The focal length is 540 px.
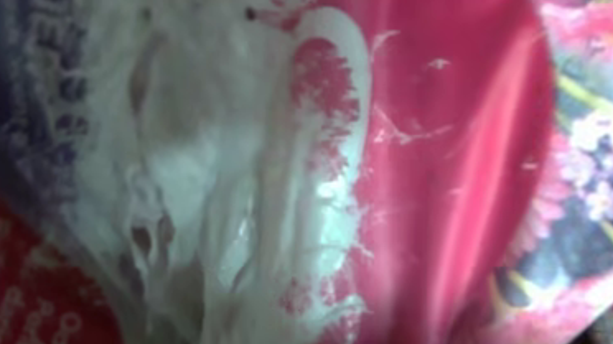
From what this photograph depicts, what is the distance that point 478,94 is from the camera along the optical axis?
6.5cm

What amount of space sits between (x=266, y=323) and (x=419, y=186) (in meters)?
0.026

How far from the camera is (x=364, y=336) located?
0.065m

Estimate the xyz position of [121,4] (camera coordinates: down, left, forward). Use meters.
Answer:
(-0.026, 0.029, 0.085)

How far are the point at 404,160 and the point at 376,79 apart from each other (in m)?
0.011

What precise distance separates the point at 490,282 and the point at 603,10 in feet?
0.127

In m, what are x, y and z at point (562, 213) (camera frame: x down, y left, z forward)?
(0.005, -0.031, 0.064)

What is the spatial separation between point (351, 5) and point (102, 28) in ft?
0.134

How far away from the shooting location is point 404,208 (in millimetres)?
66

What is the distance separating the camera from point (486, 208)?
65 mm

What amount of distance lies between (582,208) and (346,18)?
3.8cm

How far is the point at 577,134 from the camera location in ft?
0.215

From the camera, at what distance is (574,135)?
2.58 inches

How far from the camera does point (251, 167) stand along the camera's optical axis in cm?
7.2

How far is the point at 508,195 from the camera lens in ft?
0.213

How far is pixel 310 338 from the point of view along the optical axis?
0.066 metres

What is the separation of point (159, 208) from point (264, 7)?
0.032 meters

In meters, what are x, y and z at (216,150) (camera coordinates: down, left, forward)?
(-0.003, 0.012, 0.075)
